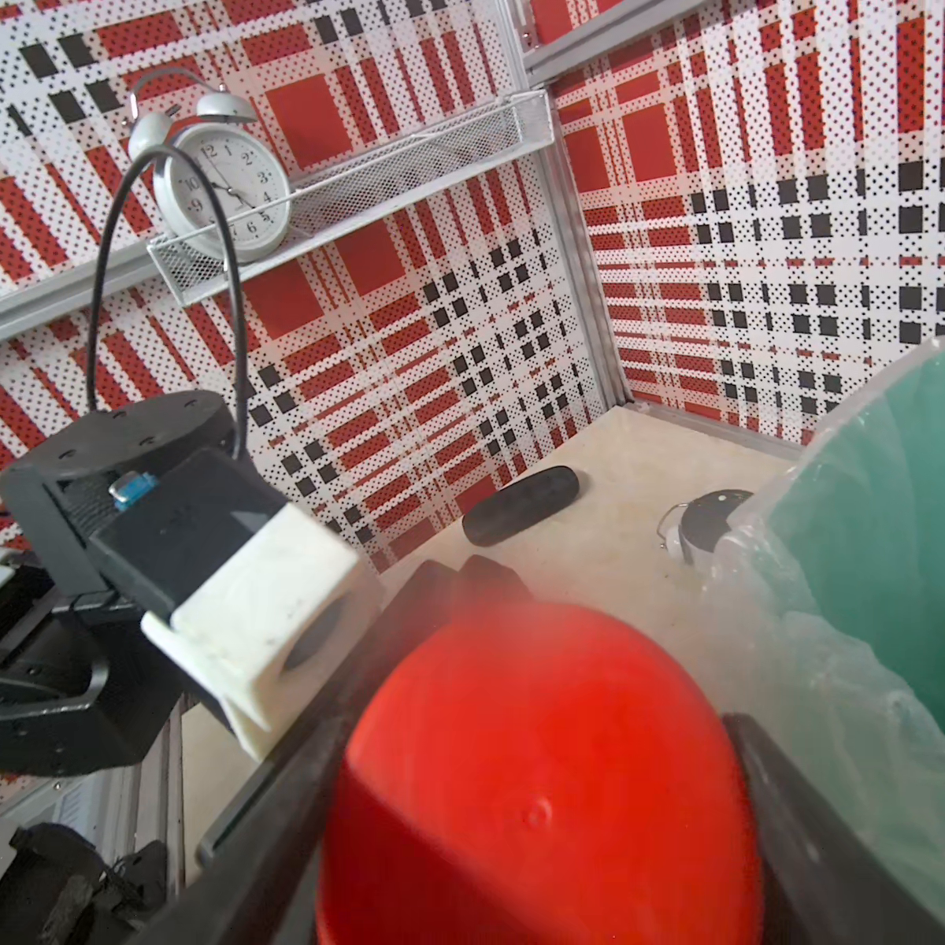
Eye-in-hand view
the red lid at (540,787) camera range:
0.071 meters.
